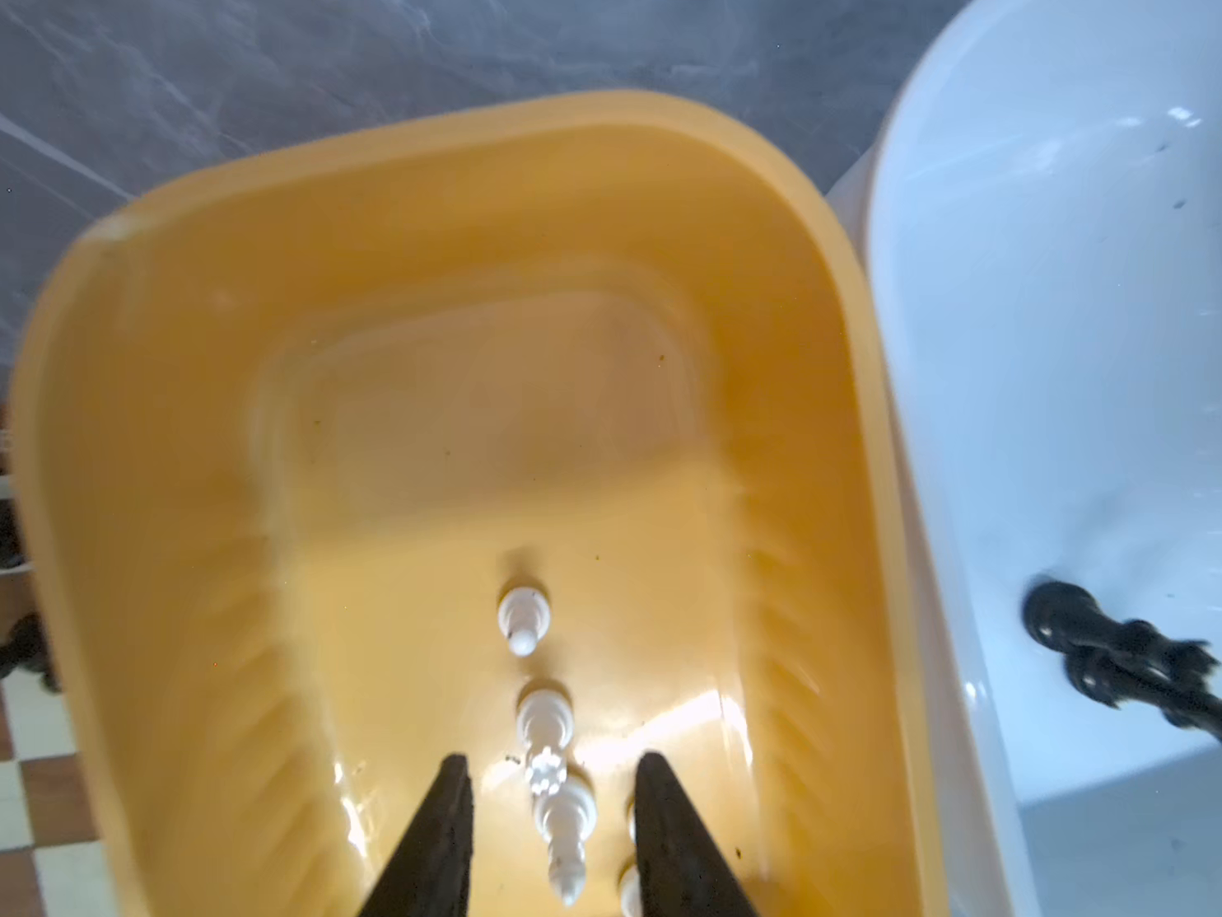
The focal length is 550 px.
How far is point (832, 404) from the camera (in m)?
0.113
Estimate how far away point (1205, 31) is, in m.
0.136
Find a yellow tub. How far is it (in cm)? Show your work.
Position in the image: (58, 500)
Edges: (64, 683), (909, 497)
Apparent size = sqrt((909 - 64)**2 + (683 - 497)**2) = 865 px
Physical size ~ 16.5 cm
Depth = focal length * physical size / apparent size = 550 * 16.5 / 865 = 10.5 cm
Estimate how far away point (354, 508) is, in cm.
16.8
